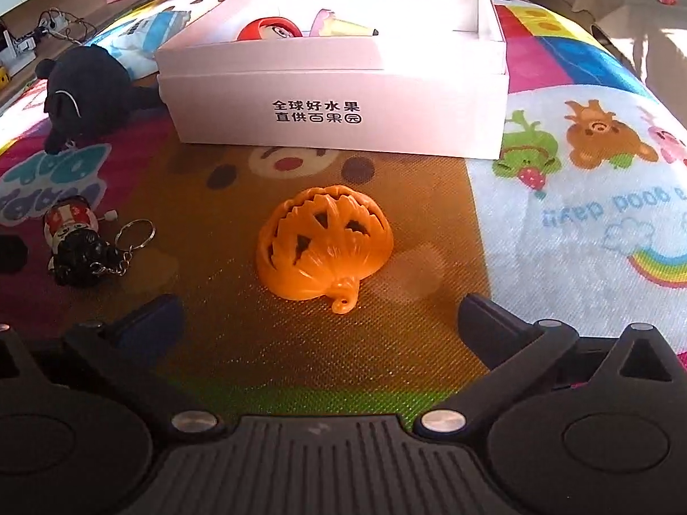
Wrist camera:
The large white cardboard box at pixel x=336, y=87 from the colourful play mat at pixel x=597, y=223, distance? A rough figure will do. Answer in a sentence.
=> They're about 148 mm apart.
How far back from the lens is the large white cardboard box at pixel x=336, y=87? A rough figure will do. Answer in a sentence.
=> The camera is 214 mm from the large white cardboard box at pixel x=336, y=87.
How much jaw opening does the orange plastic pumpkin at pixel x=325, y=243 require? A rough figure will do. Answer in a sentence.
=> That'd be about 45 mm.
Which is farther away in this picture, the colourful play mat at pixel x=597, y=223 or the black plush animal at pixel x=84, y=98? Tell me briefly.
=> Farther: the black plush animal
